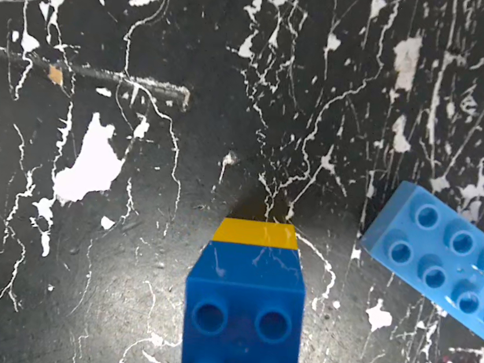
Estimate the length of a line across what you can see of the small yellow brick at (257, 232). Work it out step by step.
Actual size ≈ 3.1 cm
Opposite edges: (217, 228), (296, 237)
Apparent size = √((296 - 217)² + (237 - 228)²) = 80 px
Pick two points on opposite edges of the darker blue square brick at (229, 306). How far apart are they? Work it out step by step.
Actual size ≈ 3.1 cm
Opposite edges: (186, 304), (302, 312)
Apparent size = √((302 - 186)² + (312 - 304)²) = 116 px
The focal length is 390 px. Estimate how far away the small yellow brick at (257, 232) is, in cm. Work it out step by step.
Depth = focal length × actual size / apparent size = 390 × 3.1 / 80 = 15.1 cm
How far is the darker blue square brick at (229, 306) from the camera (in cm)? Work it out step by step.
Depth = focal length × actual size / apparent size = 390 × 3.1 / 116 = 10.4 cm
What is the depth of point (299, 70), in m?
0.165
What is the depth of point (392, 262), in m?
0.150
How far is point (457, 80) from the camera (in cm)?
16.0
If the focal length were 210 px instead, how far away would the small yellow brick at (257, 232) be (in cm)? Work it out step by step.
Depth = focal length × actual size / apparent size = 210 × 3.1 / 80 = 8.1 cm
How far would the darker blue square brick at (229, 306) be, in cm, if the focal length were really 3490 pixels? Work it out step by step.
Depth = focal length × actual size / apparent size = 3490 × 3.1 / 116 = 93.3 cm
